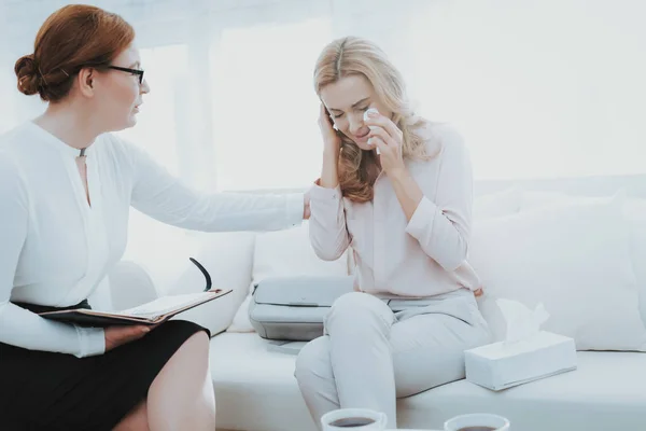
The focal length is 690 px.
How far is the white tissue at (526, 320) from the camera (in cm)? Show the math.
Edge pixels: (502, 314), (549, 314)
Real size ≈ 10.7 cm
Size in the image = 549 - 502 = 47 px
Depth = focal length × real size / size in the image = 690 × 10.7 / 47 = 157.1 cm
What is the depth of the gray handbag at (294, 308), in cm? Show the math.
Edge pixels: (253, 291), (352, 290)
Real size ≈ 29.0 cm
Size in the image = √((352 - 253)² + (291 - 290)²) = 99 px
Depth = focal length × real size / size in the image = 690 × 29.0 / 99 = 202.1 cm
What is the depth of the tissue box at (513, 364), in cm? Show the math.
Edge pixels: (465, 375), (575, 347)
Real size ≈ 25.8 cm
Size in the image = √((575 - 465)² + (375 - 347)²) = 114 px
Depth = focal length × real size / size in the image = 690 × 25.8 / 114 = 156.2 cm
